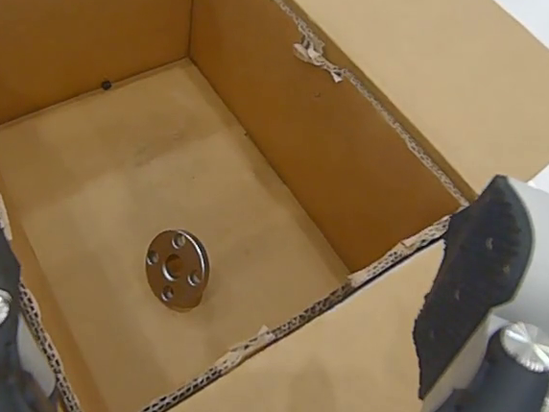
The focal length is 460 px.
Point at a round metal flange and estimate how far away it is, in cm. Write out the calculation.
Location: (177, 261)
Endpoints: (177, 230), (177, 308)
Size in pixels = 308 - 230 = 78 px
Physical size ≈ 5.9 cm
Depth = focal length · physical size / size in pixels = 460 · 5.9 / 78 = 34.8 cm
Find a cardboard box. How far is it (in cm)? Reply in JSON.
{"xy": [297, 106], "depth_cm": 35.9}
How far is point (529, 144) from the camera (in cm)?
26.9
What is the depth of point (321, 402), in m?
0.195
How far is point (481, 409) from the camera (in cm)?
6.5
